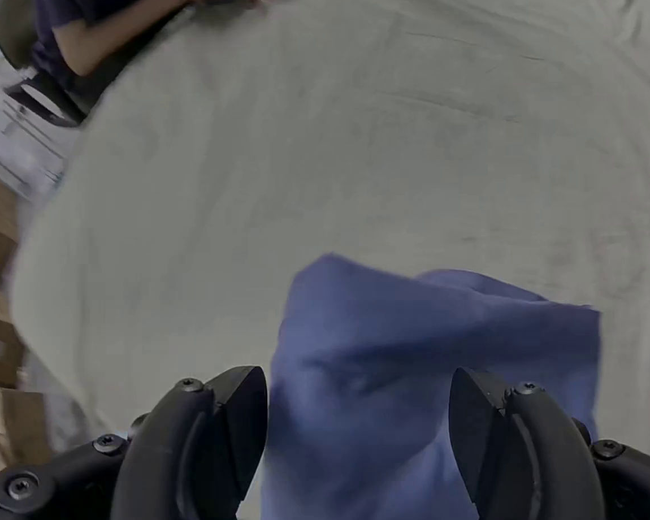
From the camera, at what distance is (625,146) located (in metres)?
0.229

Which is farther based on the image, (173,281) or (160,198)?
(160,198)

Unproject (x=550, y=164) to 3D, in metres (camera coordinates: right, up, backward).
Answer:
(0.208, 0.086, -0.239)

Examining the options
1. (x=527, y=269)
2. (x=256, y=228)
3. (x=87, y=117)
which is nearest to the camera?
(x=527, y=269)

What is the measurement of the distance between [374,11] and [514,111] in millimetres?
260

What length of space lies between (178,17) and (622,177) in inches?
30.13

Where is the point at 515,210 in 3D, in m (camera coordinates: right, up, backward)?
(0.155, 0.038, -0.230)

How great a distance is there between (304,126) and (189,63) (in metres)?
0.256

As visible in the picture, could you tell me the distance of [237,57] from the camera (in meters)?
0.365

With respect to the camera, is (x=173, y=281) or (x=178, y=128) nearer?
(x=173, y=281)

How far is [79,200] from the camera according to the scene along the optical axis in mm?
332

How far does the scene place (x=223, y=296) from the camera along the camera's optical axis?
249 millimetres

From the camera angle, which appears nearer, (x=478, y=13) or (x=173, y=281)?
(x=173, y=281)

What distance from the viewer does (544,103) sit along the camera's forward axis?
26.3 centimetres

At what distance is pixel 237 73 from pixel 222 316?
294 millimetres

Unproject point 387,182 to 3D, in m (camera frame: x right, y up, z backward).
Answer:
(0.051, 0.064, -0.254)

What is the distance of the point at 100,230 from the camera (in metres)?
0.305

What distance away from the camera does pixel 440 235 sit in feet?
0.764

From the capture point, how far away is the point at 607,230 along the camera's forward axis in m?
0.213

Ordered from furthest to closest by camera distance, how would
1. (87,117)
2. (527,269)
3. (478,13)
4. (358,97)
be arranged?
1. (87,117)
2. (478,13)
3. (358,97)
4. (527,269)

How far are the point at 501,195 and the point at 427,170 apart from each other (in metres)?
0.067

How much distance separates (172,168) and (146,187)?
1.42 inches

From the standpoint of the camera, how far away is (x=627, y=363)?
0.178m
